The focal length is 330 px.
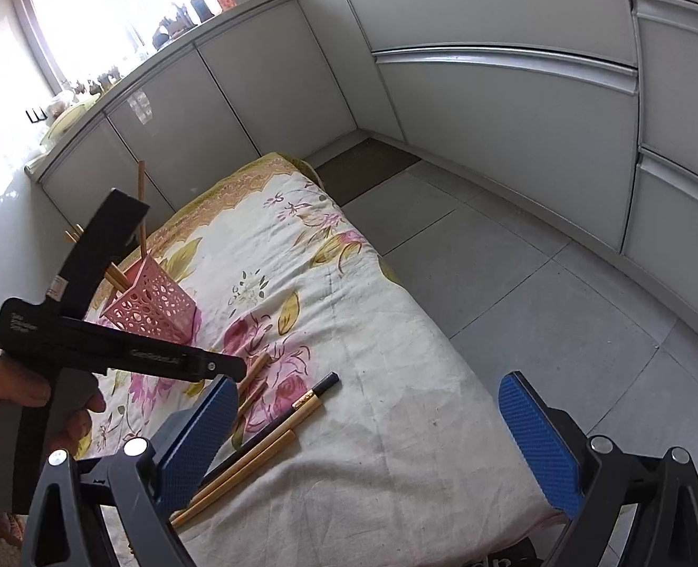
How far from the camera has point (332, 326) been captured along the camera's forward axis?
0.274 m

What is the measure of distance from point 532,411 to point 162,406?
1.177ft

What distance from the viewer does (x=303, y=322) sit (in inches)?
11.60

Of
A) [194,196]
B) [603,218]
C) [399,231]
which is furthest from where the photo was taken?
[194,196]

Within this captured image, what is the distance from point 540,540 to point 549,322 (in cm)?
37.6

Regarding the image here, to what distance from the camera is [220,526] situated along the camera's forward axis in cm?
18.4

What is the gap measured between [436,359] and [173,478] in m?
0.181

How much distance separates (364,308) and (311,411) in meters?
0.096

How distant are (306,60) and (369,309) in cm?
114.3

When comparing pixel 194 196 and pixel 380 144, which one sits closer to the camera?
pixel 194 196

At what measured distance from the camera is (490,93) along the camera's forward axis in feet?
1.609

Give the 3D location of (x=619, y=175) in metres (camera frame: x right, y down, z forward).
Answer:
(0.392, -0.161, 0.334)

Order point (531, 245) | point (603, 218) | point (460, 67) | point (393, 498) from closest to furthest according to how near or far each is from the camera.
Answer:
point (393, 498), point (603, 218), point (460, 67), point (531, 245)

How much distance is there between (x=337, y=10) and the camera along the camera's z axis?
707mm

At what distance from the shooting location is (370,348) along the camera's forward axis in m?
0.243

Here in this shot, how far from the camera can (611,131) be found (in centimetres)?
30.3

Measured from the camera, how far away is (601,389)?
37.9 centimetres

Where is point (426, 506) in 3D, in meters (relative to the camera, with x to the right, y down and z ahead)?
(0.042, 0.127, 0.150)

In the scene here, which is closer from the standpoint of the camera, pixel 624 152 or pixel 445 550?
pixel 445 550

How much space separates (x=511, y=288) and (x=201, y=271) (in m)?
0.554

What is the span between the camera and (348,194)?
106.4 cm

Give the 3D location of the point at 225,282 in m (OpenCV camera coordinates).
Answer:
(-0.162, -0.001, 0.406)

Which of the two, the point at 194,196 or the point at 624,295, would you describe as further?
the point at 194,196
